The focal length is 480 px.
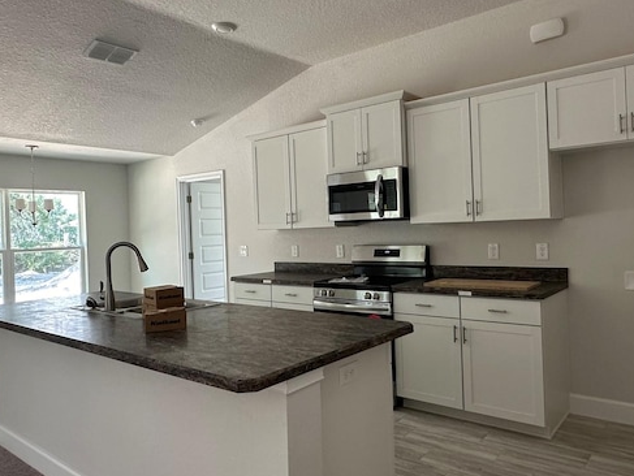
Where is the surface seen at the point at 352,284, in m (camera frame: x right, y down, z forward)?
(0.27, 0.34, 3.57)

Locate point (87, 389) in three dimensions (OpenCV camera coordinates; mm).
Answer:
(-1115, 739, 2429)

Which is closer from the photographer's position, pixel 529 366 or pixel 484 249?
pixel 529 366

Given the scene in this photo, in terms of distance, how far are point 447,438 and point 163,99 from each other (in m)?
3.75

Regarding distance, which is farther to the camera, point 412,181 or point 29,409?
point 412,181

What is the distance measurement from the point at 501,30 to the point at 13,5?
10.5 ft

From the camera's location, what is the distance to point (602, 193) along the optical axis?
2.99 metres

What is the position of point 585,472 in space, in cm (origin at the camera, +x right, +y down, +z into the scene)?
(139, 121, 245)

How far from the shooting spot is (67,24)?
10.6 ft

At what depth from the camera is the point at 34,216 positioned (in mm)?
6002

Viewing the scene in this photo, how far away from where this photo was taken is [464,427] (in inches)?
122

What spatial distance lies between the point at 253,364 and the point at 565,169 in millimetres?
2575

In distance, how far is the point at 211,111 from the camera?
198 inches

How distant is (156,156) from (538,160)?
4940 mm

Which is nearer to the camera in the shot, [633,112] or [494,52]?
[633,112]

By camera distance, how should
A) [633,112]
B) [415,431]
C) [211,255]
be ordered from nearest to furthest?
[633,112] → [415,431] → [211,255]

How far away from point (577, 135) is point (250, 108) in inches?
130

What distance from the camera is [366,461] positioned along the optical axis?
78.0 inches

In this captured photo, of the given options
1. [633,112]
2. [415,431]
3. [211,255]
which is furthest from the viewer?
[211,255]

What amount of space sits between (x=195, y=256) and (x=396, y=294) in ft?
11.4

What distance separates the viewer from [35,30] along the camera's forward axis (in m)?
3.25

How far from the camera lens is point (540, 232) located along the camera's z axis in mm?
3232

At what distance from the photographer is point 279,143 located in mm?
4403
